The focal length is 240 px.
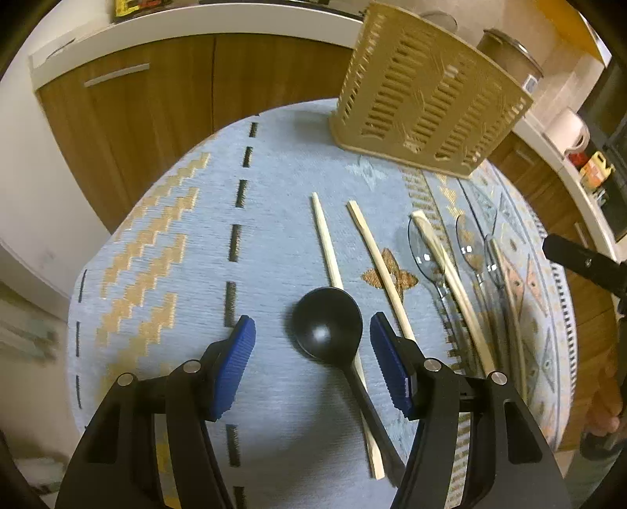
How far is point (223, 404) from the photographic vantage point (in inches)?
2.66

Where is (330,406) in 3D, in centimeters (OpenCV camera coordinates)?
(1.0, 8.0, 11.4)

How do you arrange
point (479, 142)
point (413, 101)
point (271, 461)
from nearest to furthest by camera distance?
point (271, 461)
point (413, 101)
point (479, 142)

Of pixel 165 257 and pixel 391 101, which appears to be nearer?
pixel 165 257

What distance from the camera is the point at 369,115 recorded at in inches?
6.93

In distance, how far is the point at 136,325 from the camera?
10.9 cm

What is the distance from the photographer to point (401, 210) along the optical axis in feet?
0.619

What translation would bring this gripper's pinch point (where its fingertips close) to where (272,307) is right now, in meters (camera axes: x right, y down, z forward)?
(-0.023, -0.008, 0.003)

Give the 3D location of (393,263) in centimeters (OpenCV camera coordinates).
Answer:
(5.7, 0.3, 16.4)

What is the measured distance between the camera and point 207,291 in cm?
12.9

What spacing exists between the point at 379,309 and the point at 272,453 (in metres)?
0.107

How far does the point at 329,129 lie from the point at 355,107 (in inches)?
2.11

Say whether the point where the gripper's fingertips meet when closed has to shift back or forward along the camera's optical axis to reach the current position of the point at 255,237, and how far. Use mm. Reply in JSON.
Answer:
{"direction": "forward", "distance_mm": 20}

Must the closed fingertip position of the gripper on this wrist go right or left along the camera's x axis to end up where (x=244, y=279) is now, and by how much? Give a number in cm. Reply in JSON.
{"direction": "left", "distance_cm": 4.0}

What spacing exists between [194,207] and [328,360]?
0.428 feet

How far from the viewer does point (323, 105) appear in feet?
0.800

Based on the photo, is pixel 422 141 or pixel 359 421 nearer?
pixel 359 421

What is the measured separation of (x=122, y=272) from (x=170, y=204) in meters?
0.059

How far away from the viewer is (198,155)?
0.172 m

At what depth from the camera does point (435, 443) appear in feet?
0.141

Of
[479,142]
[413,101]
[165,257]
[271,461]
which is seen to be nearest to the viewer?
[271,461]

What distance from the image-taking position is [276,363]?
120mm

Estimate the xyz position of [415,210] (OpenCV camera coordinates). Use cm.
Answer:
(8.9, -4.3, 19.4)

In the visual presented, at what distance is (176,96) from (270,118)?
235mm

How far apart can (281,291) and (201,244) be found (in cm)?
5.9

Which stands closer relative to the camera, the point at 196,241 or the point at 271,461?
the point at 271,461

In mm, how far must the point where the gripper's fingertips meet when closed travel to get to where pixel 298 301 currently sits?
15
